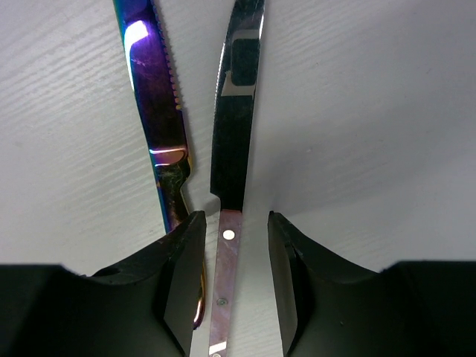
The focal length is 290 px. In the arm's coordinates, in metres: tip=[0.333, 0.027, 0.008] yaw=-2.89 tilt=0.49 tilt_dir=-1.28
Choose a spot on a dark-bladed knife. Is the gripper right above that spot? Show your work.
Dark-bladed knife: pixel (236, 111)
Spot straight below the gripper: (235, 217)
Offset right in the picture ≈ 0.001 m
Offset up in the picture ≈ 0.053 m
Picture right, in the arm's axes = (cos(yaw), sin(yaw)) = (cos(-2.89), sin(-2.89)) = (-0.969, -0.249)
Picture up, in the arm's axes = (-sin(yaw), cos(yaw)) = (0.249, -0.969)
Move = offset right × picture right + offset up × picture up = 0.001 × (-0.969, -0.249) + 0.053 × (0.249, -0.969) = (0.012, -0.052) m
Target = tip + move = (0.333, 0.027) + (0.012, -0.052) = (0.345, -0.025) m
Distance to move = √(0.012² + (-0.052)²) = 0.053 m
Lined up (within 0.02 m)? 0.053 ≥ 0.02, so no
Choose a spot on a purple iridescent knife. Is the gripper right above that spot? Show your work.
Purple iridescent knife: pixel (156, 111)
Spot straight below the gripper: (235, 217)
Offset right in the picture ≈ -0.035 m
Offset up in the picture ≈ 0.054 m
Picture right, in the arm's axes = (cos(yaw), sin(yaw)) = (cos(-2.89), sin(-2.89)) = (-0.969, -0.249)
Picture up, in the arm's axes = (-sin(yaw), cos(yaw)) = (0.249, -0.969)
Move = offset right × picture right + offset up × picture up = -0.035 × (-0.969, -0.249) + 0.054 × (0.249, -0.969) = (0.047, -0.044) m
Target = tip + move = (0.333, 0.027) + (0.047, -0.044) = (0.380, -0.017) m
Distance to move = √(0.047² + (-0.044)²) = 0.064 m
Lined up (within 0.02 m)? 0.064 ≥ 0.02, so no
